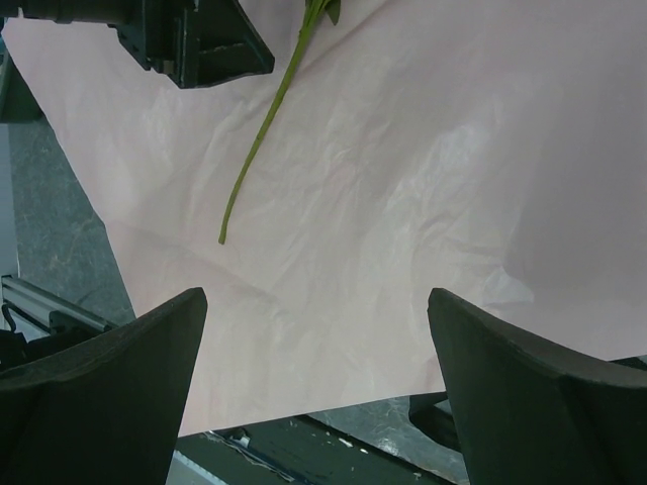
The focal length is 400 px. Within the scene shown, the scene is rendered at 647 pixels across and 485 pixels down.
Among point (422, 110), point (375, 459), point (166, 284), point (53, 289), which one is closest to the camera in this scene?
point (422, 110)

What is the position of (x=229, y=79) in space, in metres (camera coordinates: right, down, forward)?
(-0.066, -0.119, 0.285)

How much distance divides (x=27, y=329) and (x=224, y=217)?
545mm

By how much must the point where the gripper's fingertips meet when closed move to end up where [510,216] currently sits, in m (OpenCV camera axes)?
(0.114, -0.037, 0.085)

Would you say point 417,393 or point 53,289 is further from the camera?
point 53,289

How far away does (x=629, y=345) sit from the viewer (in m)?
0.20

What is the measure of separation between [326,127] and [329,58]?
2.11 inches

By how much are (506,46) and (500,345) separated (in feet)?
0.69

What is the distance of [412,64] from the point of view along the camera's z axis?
0.876 ft

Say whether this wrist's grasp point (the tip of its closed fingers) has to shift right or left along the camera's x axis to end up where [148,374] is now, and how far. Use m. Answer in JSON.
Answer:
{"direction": "left", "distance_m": 0.042}

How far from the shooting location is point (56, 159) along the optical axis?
0.57 m

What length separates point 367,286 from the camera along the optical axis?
0.31m

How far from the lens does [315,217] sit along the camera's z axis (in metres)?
0.33

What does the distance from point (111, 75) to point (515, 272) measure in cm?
46.6

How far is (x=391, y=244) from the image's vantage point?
0.942ft

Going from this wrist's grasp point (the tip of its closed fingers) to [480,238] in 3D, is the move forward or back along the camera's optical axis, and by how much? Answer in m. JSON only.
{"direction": "forward", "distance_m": 0.096}

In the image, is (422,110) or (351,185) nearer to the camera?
(422,110)

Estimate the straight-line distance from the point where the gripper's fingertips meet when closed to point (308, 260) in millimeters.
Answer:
190

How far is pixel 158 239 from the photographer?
45.3 centimetres

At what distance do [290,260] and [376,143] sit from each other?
0.417 ft

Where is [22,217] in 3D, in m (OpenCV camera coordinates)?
(-0.505, -0.044, 0.659)

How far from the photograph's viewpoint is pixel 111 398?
0.08 m

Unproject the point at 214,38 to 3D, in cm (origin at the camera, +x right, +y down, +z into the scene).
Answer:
(-7.0, -13.4, 25.6)

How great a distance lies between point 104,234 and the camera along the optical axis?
1.708ft

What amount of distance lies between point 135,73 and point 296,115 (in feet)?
0.77

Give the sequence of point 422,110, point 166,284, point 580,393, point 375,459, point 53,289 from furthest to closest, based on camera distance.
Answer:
1. point 53,289
2. point 166,284
3. point 375,459
4. point 422,110
5. point 580,393
